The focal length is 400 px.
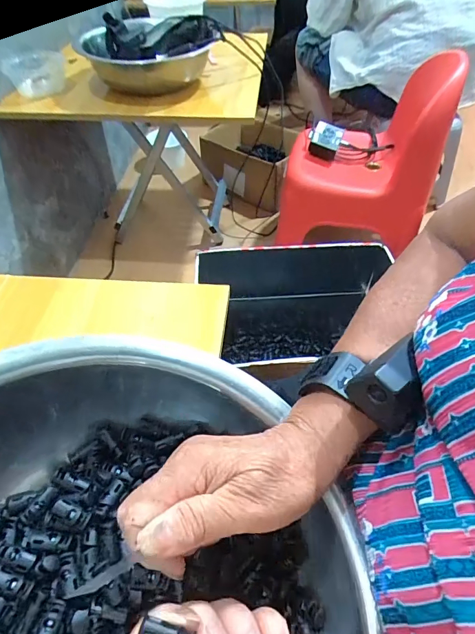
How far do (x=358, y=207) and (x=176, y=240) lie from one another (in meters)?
0.606

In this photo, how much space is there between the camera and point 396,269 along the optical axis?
311mm

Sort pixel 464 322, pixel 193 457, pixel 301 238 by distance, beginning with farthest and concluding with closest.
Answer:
pixel 301 238 > pixel 193 457 > pixel 464 322

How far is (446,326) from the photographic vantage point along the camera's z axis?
20.8 cm

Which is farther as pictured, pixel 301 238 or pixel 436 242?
pixel 301 238

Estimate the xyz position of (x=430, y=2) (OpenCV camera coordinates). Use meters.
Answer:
(0.539, -0.877, 1.110)

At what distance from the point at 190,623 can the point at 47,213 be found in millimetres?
1092

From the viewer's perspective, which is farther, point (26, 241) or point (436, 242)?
point (26, 241)

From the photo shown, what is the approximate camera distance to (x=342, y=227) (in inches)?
43.25

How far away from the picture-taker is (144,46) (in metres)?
0.890

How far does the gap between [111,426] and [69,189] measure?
1.013 meters

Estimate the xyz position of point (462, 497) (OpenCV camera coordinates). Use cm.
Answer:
(10.9, 8.7, 19.3)

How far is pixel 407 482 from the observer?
0.783 ft

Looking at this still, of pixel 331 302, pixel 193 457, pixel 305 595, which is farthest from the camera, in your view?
pixel 331 302

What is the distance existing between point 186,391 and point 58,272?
3.219ft

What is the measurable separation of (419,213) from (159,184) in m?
0.893

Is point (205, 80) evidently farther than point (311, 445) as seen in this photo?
Yes

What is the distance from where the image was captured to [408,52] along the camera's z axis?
3.769 feet

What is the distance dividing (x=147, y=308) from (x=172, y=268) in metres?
0.784

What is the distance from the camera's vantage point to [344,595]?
0.281 metres

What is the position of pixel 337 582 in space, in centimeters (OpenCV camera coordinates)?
(7.2, 19.1, 28.7)

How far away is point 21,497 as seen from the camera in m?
0.292

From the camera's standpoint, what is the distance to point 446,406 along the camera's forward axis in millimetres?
196
